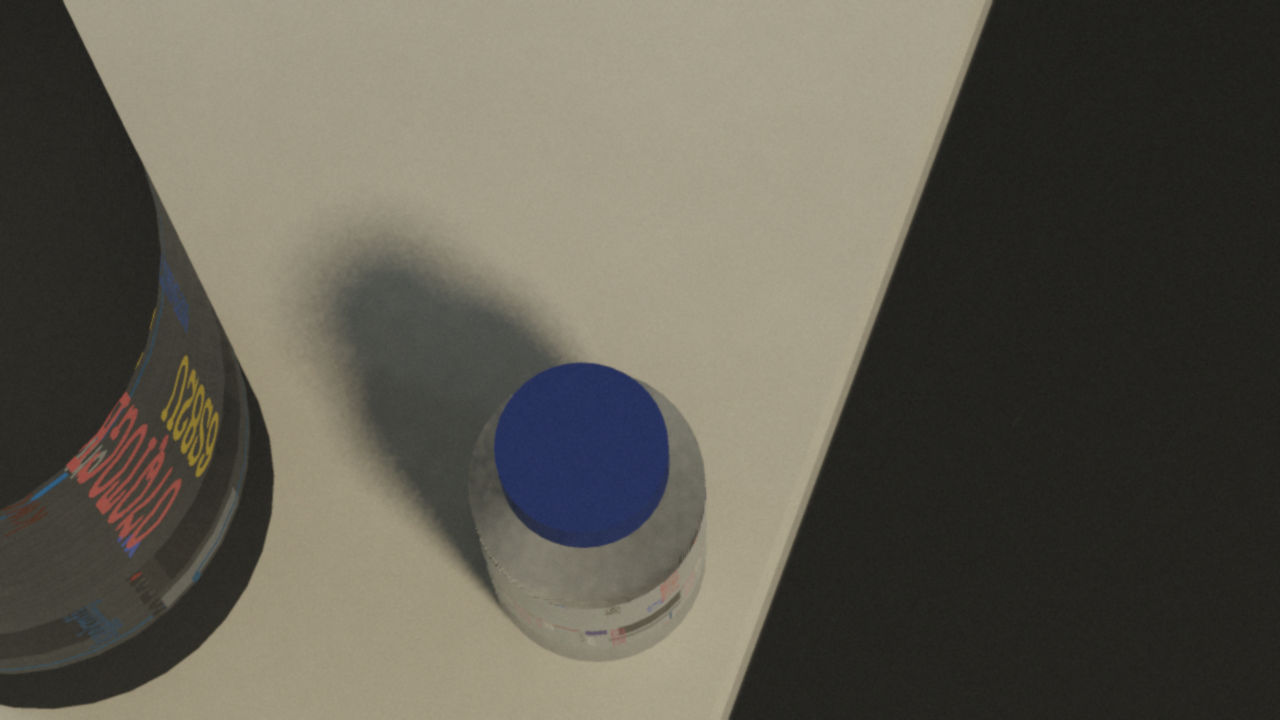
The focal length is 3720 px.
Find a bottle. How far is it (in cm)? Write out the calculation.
Pixel: (591, 512)
Edges: (480, 542), (704, 481)
Span in pixels = √((704 − 480)² + (542 − 481)²) = 232 px
Actual span ≈ 4.1 cm
Depth = focal length × actual span ÷ span in pixels = 3720 × 4.1 ÷ 232 = 65.7 cm
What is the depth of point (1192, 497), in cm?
154.6
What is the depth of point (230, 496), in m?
0.68
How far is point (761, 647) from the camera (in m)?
1.53
